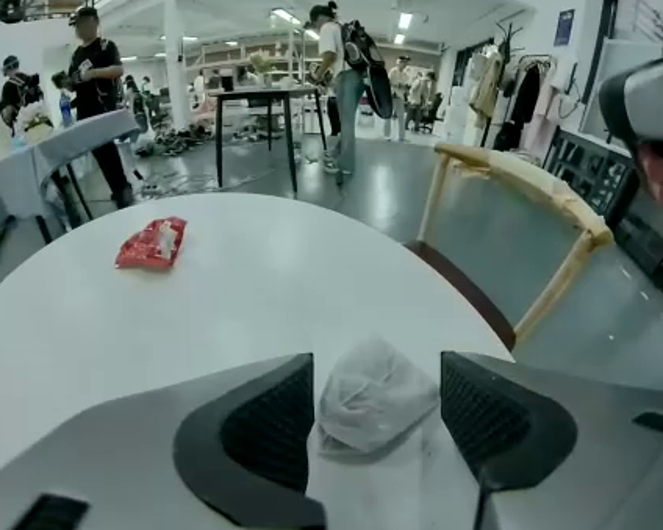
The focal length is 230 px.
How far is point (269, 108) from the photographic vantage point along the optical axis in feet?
8.333

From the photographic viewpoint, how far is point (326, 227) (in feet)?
0.825

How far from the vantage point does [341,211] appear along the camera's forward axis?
5.578ft

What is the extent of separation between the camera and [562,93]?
1.393 meters

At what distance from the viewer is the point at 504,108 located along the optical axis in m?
2.230

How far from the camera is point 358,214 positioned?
5.494 feet

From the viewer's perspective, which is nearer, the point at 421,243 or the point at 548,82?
the point at 421,243

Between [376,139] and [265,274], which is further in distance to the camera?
[376,139]

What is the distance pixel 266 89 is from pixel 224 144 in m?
2.216

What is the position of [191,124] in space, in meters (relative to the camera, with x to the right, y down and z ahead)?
(-2.692, -2.472, 3.745)

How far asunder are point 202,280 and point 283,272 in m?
0.071

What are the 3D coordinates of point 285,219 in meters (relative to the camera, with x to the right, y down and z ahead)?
(-0.052, -0.049, 0.261)

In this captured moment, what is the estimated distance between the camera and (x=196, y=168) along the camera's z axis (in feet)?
8.184

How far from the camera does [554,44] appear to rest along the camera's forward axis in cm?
130.7

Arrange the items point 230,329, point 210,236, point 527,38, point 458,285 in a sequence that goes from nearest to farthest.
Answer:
point 230,329
point 210,236
point 458,285
point 527,38

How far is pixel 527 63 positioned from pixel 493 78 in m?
0.857

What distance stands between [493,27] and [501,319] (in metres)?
5.841
